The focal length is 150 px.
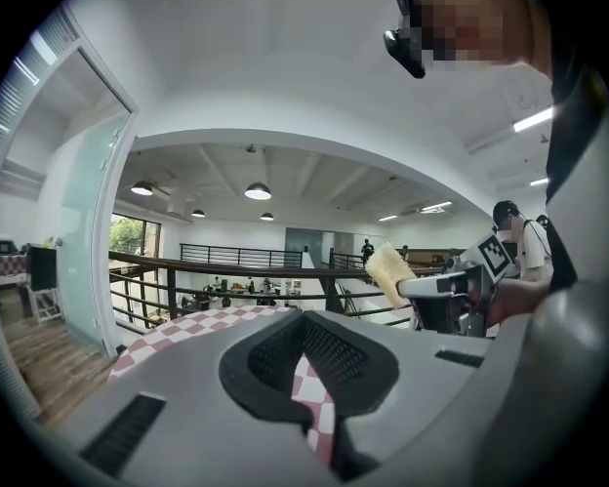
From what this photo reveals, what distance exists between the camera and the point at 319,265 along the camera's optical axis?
7394 millimetres

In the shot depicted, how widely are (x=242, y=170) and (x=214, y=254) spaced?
4302 mm

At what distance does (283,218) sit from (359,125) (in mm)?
5796

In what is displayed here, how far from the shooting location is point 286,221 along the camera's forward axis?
686.1 cm

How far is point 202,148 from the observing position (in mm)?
2759

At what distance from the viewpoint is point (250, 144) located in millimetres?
2342

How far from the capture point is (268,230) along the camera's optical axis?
6.933 m

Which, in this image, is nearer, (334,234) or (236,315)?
(236,315)

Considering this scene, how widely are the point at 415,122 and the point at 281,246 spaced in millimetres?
6502

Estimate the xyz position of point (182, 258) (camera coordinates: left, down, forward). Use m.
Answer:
(6.006, 0.755, 6.060)

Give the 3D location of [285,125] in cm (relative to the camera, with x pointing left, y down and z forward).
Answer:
(16.6, -104.4, 108.4)

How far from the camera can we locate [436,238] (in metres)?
4.879

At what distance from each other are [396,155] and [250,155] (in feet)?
12.184

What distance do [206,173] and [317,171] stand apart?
3.736 meters

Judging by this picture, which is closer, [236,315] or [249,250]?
[236,315]

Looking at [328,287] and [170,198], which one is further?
[170,198]

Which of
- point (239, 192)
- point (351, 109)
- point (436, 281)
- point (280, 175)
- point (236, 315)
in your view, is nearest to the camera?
point (436, 281)

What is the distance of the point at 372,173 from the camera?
400.7 centimetres

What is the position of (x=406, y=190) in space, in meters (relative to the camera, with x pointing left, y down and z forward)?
(-3.622, -1.855, 4.461)

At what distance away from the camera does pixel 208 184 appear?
4.902 meters

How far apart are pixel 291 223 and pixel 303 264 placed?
2049mm

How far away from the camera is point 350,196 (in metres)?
5.877

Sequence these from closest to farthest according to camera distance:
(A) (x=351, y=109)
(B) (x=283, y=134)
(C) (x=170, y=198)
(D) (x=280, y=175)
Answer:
(B) (x=283, y=134) < (A) (x=351, y=109) < (C) (x=170, y=198) < (D) (x=280, y=175)
